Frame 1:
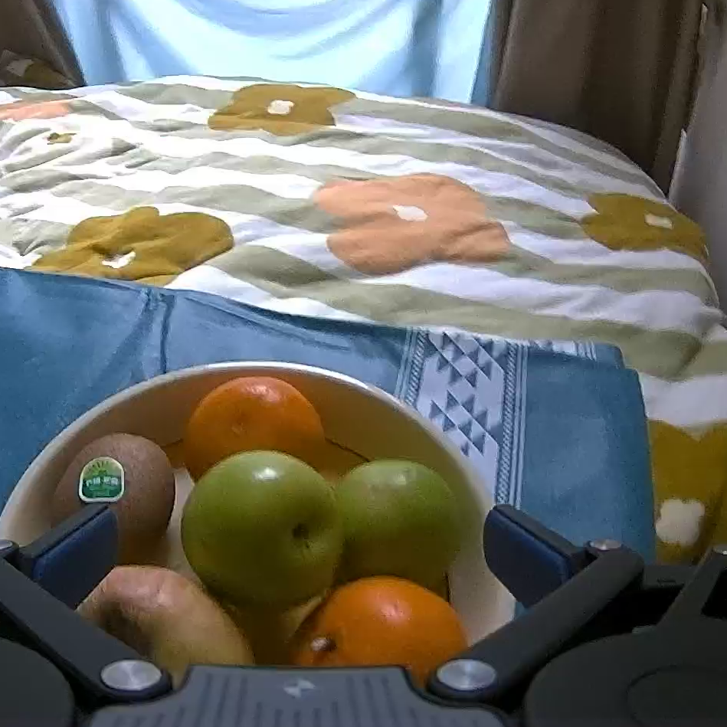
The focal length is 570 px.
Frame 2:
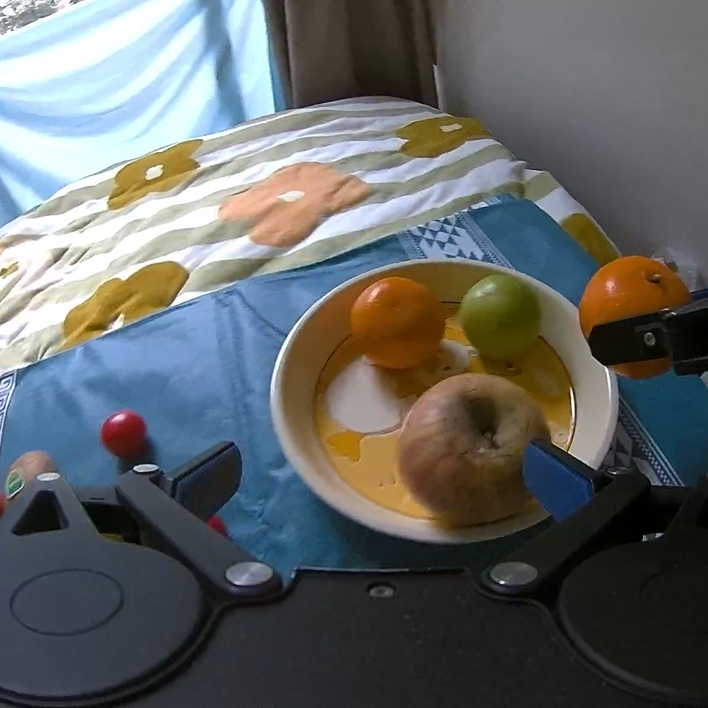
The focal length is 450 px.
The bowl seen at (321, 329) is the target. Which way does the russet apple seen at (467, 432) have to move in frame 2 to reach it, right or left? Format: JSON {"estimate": "left"}
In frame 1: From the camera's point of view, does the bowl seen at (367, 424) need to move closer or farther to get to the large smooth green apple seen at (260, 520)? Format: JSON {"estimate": "closer"}
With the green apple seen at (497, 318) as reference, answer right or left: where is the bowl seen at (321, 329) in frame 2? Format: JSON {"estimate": "left"}
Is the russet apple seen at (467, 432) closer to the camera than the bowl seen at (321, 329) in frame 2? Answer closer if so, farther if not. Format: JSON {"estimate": "closer"}
